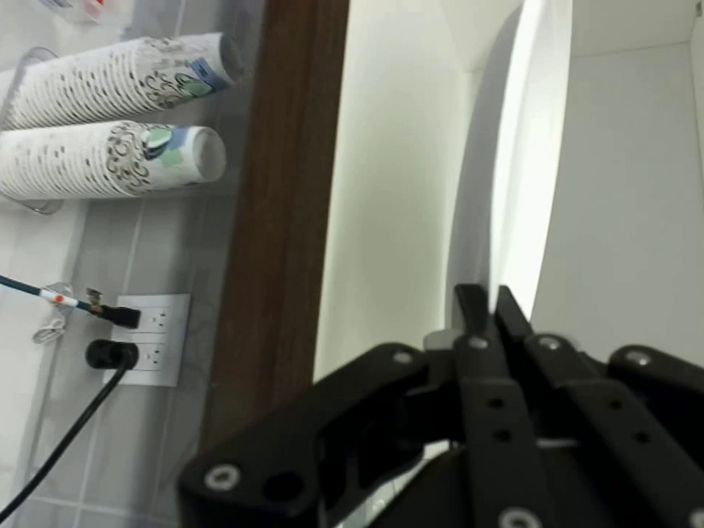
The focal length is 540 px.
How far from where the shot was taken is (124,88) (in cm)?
68.6

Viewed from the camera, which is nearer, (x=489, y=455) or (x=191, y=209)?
(x=489, y=455)

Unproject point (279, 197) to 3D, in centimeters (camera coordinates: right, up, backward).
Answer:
(-3.8, 3.5, -28.3)

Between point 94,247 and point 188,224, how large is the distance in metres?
0.158

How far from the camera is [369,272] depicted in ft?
1.031

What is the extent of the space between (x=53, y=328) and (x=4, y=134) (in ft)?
0.835

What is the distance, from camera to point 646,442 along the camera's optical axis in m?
0.084

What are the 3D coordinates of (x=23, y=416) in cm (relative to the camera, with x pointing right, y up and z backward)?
(-43.4, -20.2, -73.8)

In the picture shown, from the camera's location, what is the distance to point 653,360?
11.4cm

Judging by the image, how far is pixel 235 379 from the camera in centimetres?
26.1

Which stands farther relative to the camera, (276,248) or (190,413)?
(190,413)

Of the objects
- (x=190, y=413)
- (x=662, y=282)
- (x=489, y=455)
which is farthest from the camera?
(x=190, y=413)

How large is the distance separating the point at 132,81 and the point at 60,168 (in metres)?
0.136

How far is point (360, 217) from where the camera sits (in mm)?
304

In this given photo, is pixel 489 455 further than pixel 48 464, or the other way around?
pixel 48 464

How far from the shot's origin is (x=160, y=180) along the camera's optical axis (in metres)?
0.622

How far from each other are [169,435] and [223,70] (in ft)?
1.450

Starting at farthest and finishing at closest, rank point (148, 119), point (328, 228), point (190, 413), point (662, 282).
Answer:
point (148, 119)
point (190, 413)
point (662, 282)
point (328, 228)

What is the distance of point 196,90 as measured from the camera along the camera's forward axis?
0.680 meters

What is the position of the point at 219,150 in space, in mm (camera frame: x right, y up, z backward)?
(-154, 133, -639)

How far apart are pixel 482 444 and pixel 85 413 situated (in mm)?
703

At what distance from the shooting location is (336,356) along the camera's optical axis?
26.9 cm

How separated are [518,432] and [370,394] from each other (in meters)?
0.030
